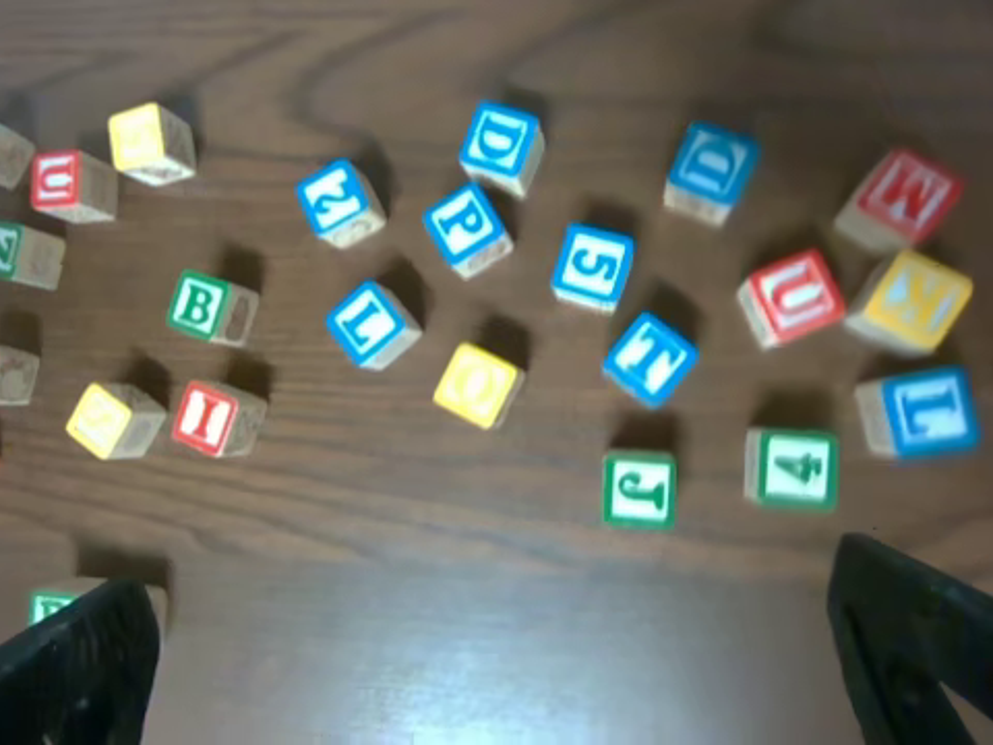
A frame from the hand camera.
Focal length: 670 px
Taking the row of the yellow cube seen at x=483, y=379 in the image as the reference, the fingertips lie below it.
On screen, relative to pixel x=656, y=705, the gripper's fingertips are higher.
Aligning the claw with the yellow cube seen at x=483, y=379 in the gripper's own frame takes 0.5 cm to the right and 5.8 cm down.
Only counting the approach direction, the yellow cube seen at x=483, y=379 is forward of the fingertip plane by 20.1 cm.
